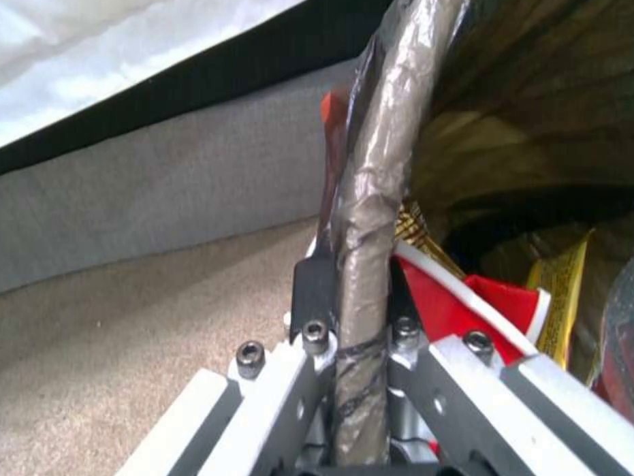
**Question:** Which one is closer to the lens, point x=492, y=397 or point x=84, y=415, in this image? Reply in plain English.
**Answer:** Point x=492, y=397, it seems.

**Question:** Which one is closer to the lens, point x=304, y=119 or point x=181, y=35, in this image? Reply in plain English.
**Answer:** Point x=181, y=35, it seems.

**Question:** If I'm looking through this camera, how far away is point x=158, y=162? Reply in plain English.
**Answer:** Roughly 449mm from the viewpoint.

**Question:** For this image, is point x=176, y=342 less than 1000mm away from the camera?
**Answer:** Yes.

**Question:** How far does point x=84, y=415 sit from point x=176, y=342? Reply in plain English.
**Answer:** About 122mm.

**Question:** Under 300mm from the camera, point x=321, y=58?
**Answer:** No.

